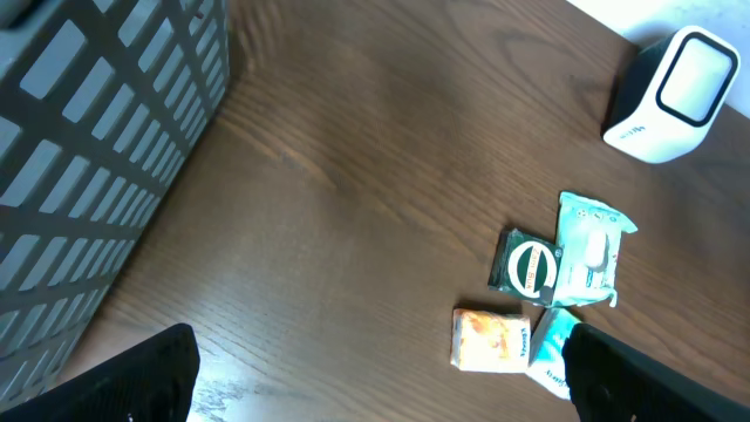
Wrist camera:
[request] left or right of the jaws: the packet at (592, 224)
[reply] right
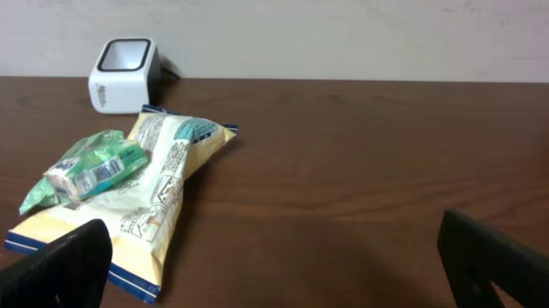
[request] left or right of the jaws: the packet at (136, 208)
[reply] left
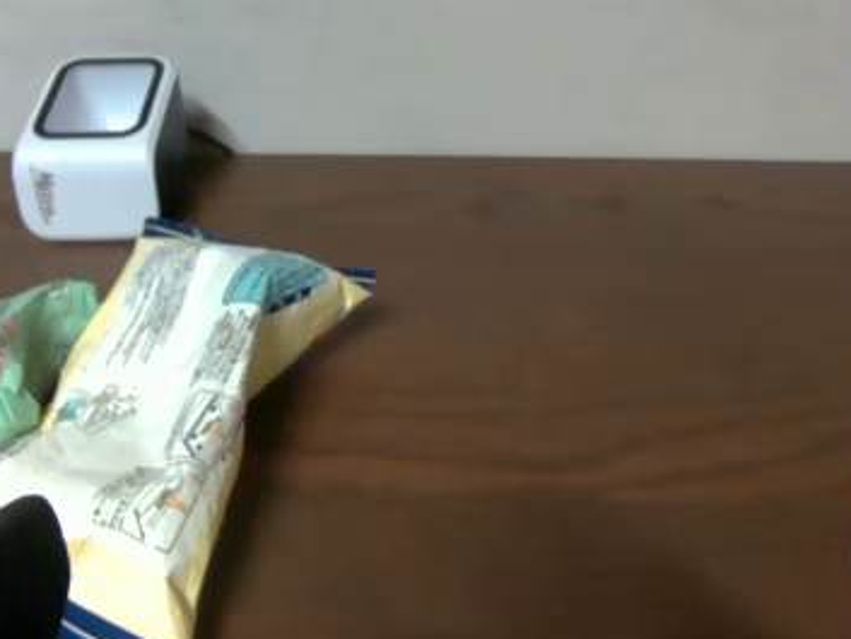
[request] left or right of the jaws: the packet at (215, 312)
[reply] left
